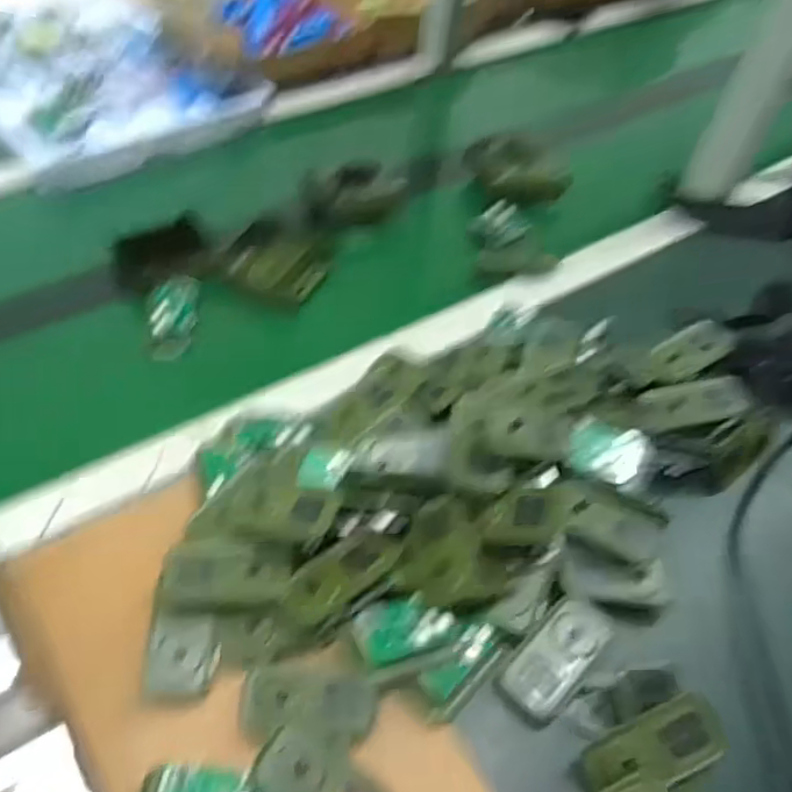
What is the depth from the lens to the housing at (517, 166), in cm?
76.5
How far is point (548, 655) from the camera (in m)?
0.424
